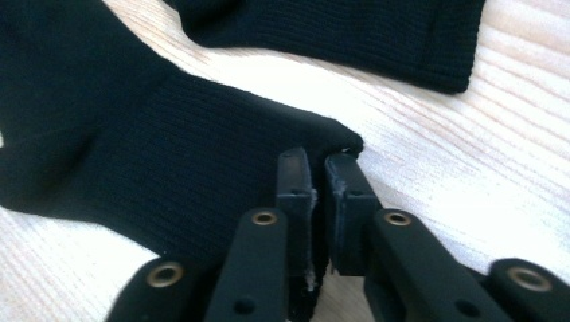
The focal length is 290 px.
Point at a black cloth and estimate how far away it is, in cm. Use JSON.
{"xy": [406, 39], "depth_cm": 12.9}
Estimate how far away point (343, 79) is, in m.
0.131
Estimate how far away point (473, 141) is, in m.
0.115
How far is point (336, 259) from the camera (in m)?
0.078
